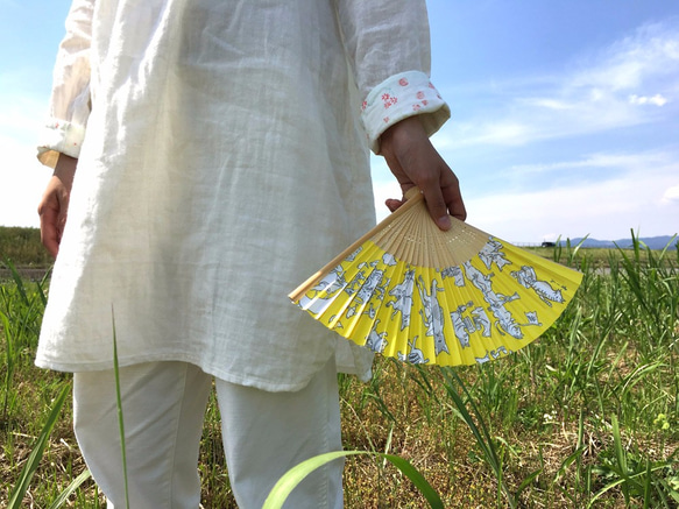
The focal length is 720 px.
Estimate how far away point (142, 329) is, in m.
1.000
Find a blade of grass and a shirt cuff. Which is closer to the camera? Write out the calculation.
Blade of grass: pixel (36, 452), depth ~ 80.8 cm
Shirt cuff: pixel (403, 105), depth ~ 93.7 cm
Comparison: 80.8 < 93.7
Closer to the camera: blade of grass
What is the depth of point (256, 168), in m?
0.947
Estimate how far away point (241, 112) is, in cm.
95.8
